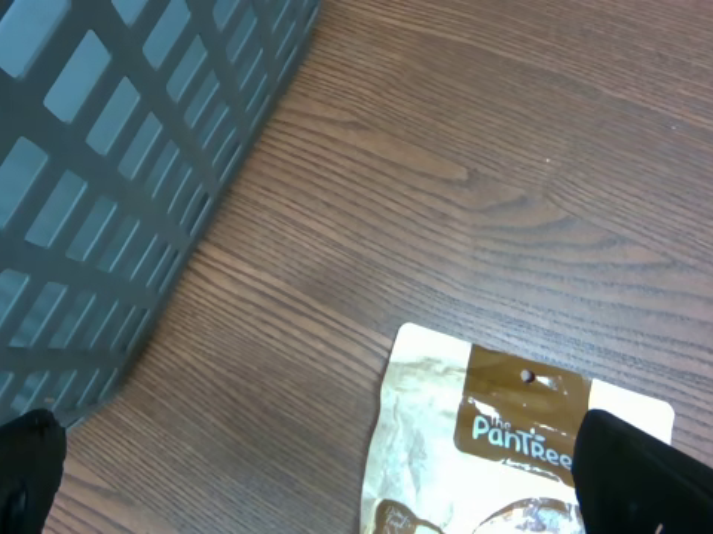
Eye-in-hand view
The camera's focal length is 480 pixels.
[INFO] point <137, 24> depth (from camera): 5.8 in
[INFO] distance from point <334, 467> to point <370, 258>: 5.1 in
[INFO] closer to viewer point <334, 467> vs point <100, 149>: point <100, 149>
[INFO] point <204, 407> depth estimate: 11.5 in
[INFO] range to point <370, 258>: 12.2 in
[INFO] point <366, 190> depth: 12.6 in
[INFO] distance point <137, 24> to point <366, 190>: 7.5 in
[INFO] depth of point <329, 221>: 12.4 in
